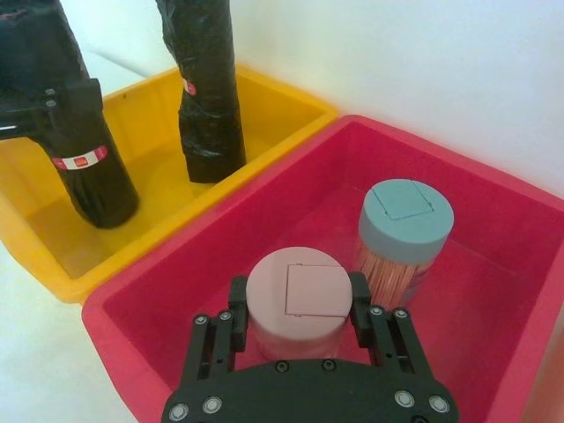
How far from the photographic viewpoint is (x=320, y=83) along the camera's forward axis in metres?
0.311

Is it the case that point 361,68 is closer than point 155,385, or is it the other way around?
point 155,385

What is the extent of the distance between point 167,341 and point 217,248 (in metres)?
0.065

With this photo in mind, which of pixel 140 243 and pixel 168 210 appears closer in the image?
pixel 140 243

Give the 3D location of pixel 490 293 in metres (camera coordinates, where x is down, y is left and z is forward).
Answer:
(0.057, -0.143, 0.237)

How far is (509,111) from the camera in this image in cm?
22.3

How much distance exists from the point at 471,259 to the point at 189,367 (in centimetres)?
22.1

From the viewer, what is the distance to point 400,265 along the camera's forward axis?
0.190m

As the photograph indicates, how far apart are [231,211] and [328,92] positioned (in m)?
0.161

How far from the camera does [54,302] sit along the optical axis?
0.792 feet

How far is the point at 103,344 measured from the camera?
0.512 ft

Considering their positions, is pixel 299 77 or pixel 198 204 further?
pixel 299 77

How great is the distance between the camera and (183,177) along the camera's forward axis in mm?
322

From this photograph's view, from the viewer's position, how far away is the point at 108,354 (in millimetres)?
153

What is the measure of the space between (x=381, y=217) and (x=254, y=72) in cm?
23.2

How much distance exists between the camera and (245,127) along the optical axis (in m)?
0.375

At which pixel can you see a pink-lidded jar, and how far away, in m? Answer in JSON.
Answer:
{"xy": [295, 292], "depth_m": 0.153}

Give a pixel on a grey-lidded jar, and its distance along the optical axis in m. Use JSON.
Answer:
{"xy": [405, 216], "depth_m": 0.187}

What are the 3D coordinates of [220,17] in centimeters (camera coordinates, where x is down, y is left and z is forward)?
(-12.7, 4.1, 22.4)
